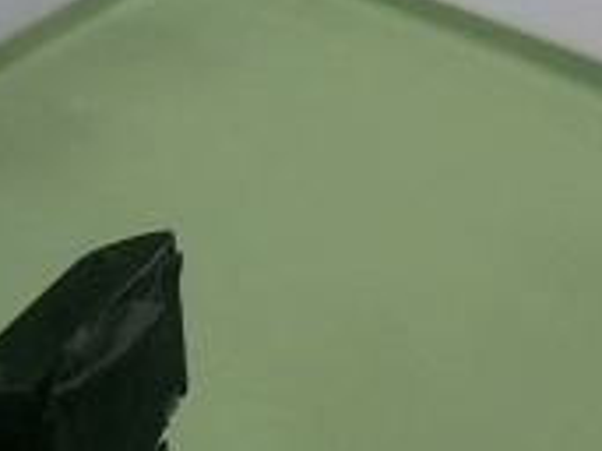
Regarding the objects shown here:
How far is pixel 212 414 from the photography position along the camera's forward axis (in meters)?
0.234

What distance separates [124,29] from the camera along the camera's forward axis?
1.295 feet

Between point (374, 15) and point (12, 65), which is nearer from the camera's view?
point (374, 15)

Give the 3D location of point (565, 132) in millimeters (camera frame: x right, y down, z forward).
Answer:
(98, -35, 275)

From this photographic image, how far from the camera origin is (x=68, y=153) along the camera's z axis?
1.104 ft

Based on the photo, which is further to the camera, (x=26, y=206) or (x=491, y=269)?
(x=26, y=206)

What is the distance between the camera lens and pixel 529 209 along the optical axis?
255 mm

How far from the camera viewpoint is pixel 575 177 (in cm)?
25.9

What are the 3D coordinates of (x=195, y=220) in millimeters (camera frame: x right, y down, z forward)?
(-38, -2, 292)

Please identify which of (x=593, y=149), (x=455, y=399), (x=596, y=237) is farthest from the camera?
(x=593, y=149)

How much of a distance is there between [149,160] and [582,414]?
7.79 inches

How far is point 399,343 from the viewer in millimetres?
233

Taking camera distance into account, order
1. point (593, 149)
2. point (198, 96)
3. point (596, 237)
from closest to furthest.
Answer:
point (596, 237)
point (593, 149)
point (198, 96)

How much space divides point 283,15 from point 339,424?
21.9cm

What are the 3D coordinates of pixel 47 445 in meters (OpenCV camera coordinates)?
(-0.021, 0.019, 0.068)

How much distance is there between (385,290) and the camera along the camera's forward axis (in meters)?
0.248

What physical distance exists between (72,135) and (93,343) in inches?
11.17

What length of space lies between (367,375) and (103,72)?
0.216m

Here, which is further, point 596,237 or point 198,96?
point 198,96

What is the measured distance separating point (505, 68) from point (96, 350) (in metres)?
0.263

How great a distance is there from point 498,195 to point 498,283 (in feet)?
0.126

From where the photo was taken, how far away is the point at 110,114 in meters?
0.349

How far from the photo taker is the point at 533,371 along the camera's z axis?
0.706ft
